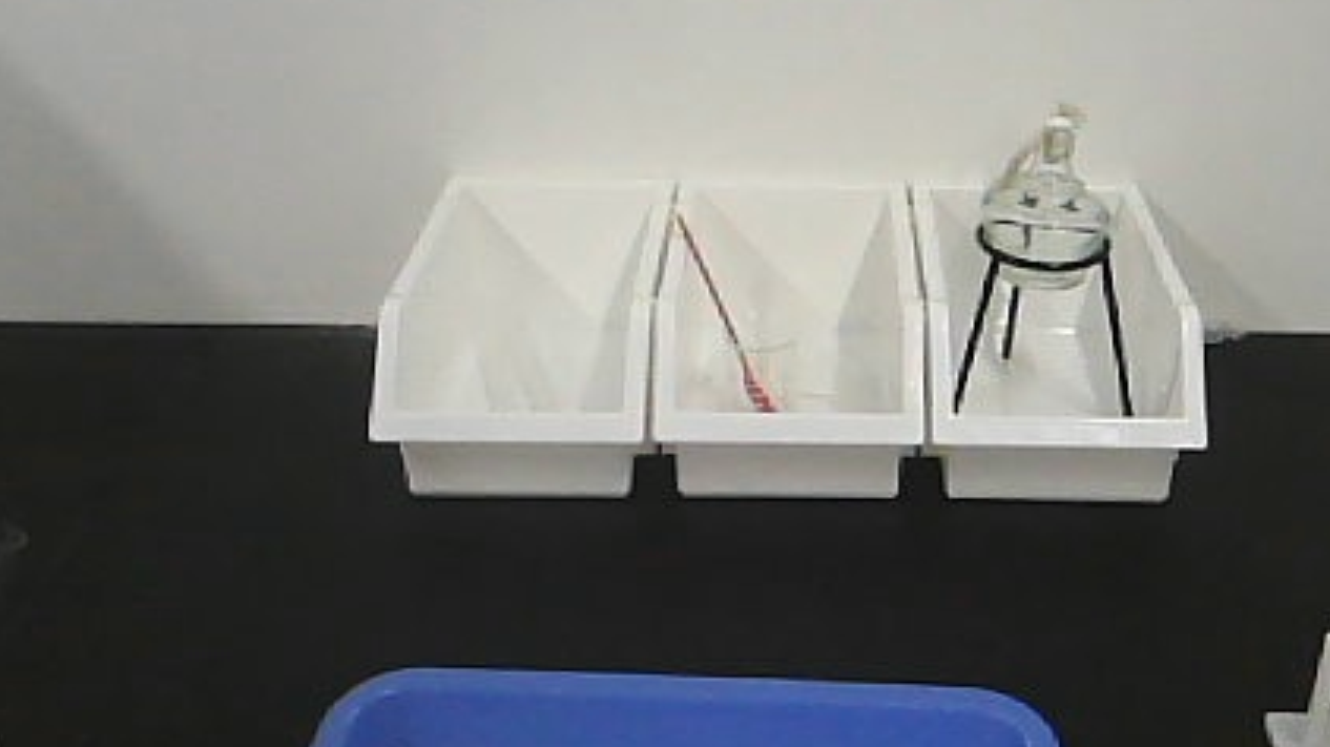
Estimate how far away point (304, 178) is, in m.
1.057
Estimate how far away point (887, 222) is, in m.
1.050
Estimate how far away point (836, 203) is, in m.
1.050
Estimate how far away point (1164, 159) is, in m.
1.038
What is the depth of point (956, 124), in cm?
103.6
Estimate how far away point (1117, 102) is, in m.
1.026
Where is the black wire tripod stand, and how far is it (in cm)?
(1126, 392), 99.4 cm
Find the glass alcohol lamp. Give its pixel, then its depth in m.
(1047, 237), 0.940 m
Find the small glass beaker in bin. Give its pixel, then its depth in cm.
(764, 354), 104.3 cm
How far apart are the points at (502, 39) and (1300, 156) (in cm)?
53.7
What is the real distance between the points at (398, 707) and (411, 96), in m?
0.445
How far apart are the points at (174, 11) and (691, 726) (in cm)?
60.1
